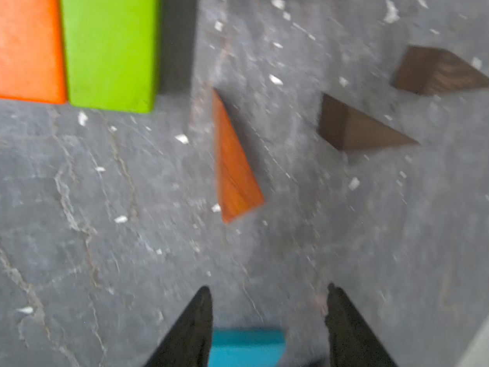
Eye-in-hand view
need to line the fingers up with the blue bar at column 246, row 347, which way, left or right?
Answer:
left
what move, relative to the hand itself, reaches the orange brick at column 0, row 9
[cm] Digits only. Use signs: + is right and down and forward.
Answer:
-8.6, -8.8, 2.7
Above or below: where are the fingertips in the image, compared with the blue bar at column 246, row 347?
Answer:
above
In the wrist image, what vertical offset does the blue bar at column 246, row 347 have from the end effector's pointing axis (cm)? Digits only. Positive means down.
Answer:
14.5
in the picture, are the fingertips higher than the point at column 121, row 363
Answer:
yes
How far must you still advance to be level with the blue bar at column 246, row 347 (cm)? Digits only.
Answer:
6.2
